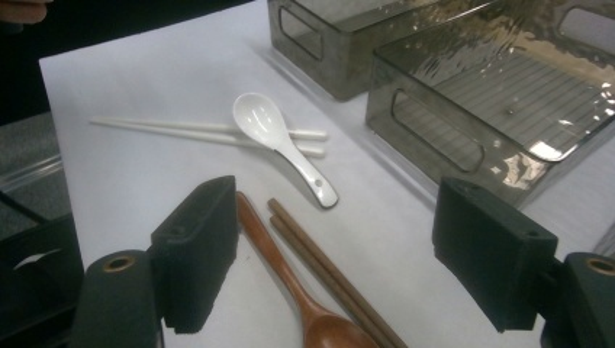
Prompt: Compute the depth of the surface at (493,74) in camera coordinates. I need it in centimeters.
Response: Its depth is about 35.4 cm.

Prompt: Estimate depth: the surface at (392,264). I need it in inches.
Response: I'd estimate 8.6 in.

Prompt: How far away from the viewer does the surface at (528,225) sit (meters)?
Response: Depth: 0.072 m.

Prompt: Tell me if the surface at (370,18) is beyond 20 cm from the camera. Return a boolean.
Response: True

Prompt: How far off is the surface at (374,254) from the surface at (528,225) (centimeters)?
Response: Straight line: 15.9 cm.

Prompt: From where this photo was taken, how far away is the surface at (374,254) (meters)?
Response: That's 0.225 m.

